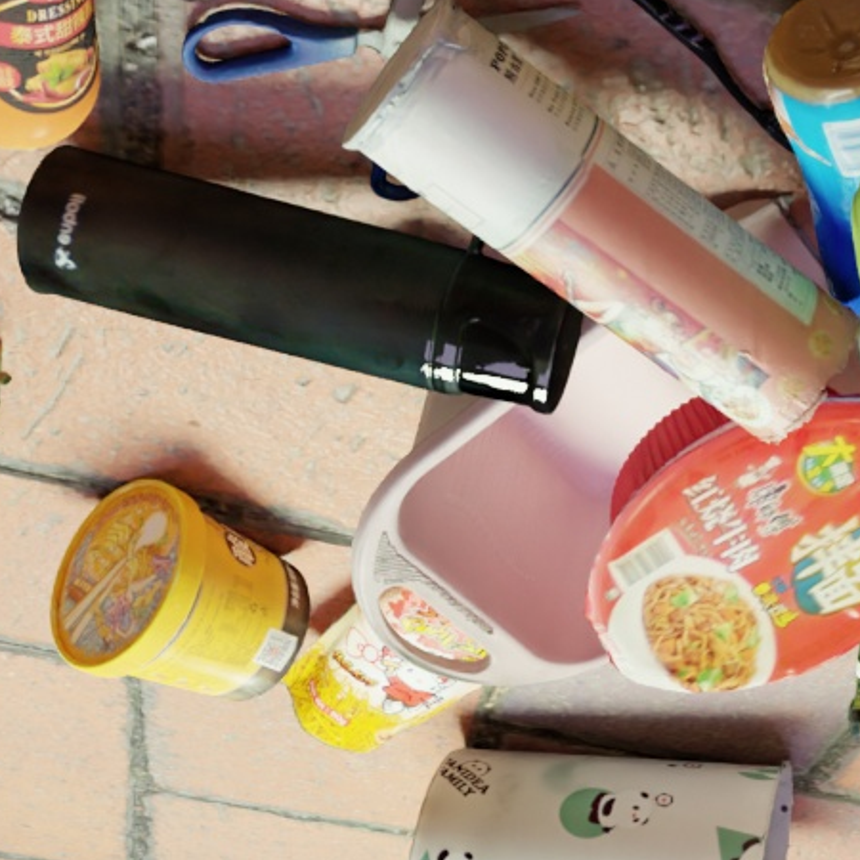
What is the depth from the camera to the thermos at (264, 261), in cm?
77.7
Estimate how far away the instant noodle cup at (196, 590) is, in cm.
105.6
